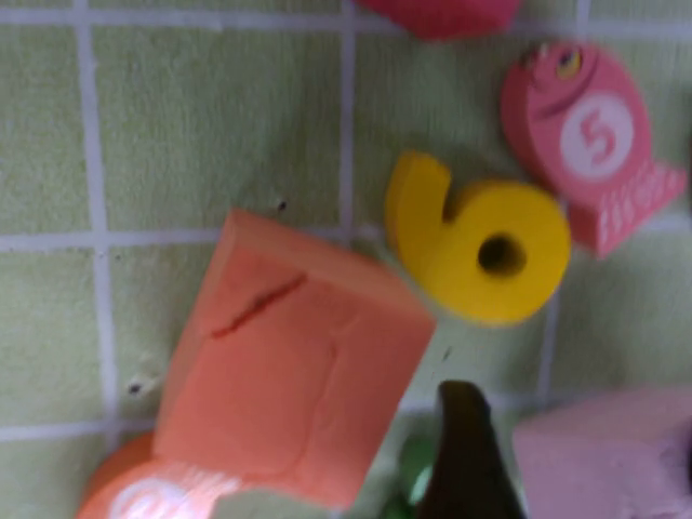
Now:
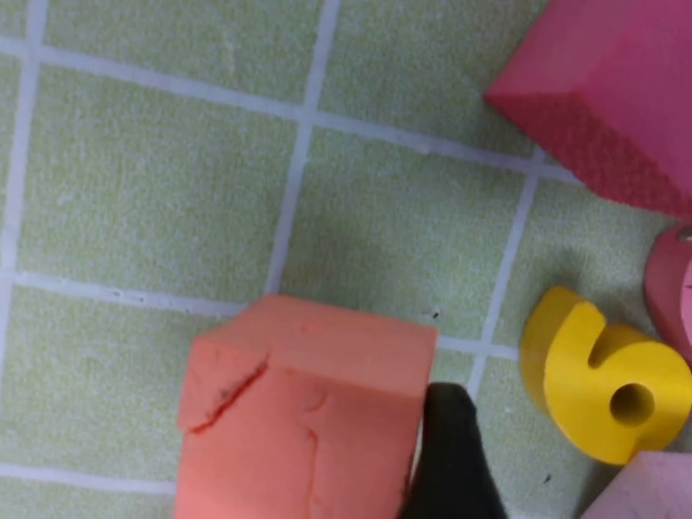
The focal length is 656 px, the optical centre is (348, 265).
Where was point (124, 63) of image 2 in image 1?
out of view
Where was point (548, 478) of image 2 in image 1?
[450, 350]
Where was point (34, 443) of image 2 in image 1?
out of view
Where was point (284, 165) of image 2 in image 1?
[72, 76]
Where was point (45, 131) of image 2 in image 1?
out of view
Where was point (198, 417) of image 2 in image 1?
moved
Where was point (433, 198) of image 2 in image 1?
[245, 79]
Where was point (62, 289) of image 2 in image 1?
out of view
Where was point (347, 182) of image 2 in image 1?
[145, 80]
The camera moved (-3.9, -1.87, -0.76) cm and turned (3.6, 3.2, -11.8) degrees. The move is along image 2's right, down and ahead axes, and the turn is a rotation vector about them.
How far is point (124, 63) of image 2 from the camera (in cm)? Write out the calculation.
Match in image 1: out of view, so can't triangulate
Estimated depth ≈ 12.4 cm
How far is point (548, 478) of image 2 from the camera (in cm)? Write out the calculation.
Match in image 1: (450, 350)
Lens distortion: small
Without the rotation = (450, 350) rotated by (-3.6, -3.2, 11.8) degrees = (390, 407)
Disparity in x = 390 - 548 = -158 px
Pixels from centre = 390 - 348 = 42 px
Depth = (focal length · move right - pixels from centre · move ahead) / disparity = (656 · (-3.9) - 42 · (-0.76)) / (-158) = (-2558.4 - (-31.92)) / (-158) = -2526.48 / (-158) = 16.0 cm
